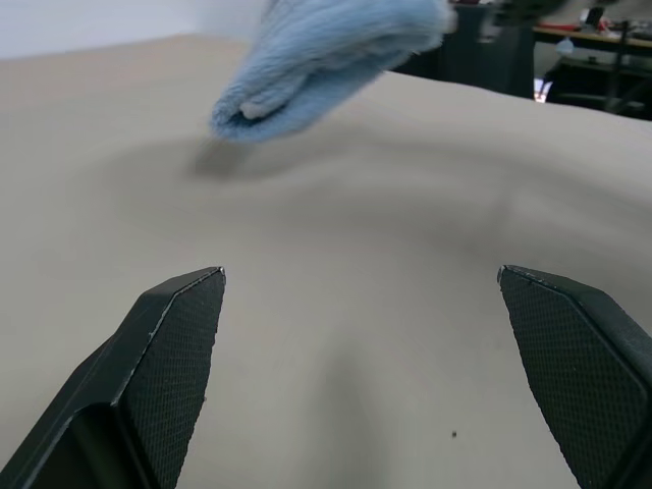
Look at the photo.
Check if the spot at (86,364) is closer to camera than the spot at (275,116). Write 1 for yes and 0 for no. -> 1
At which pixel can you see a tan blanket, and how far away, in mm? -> I can't tell, because I don't see any tan blanket.
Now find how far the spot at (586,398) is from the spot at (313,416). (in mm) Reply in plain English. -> Straight-line distance, the spot at (313,416) to the spot at (586,398): 91 millimeters.
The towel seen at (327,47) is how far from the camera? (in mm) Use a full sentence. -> From the viewpoint of this photo, the towel seen at (327,47) is 221 millimeters away.
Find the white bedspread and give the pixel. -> I'd need a view that shows the white bedspread, and this one doesn't.
